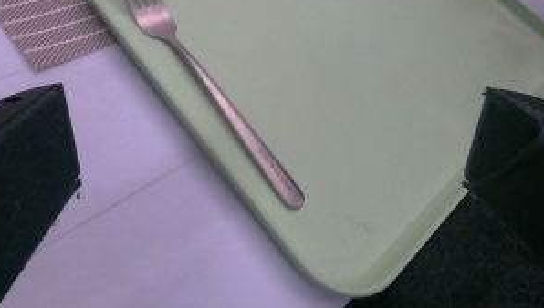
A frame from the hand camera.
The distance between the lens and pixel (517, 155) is 0.076 m.
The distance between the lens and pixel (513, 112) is 0.077 m.
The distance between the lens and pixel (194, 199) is 0.202 m.
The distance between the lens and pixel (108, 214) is 0.183 m.
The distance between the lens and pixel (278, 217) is 0.211 m.
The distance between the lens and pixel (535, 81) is 0.365 m.
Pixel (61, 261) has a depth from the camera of 0.166 m.
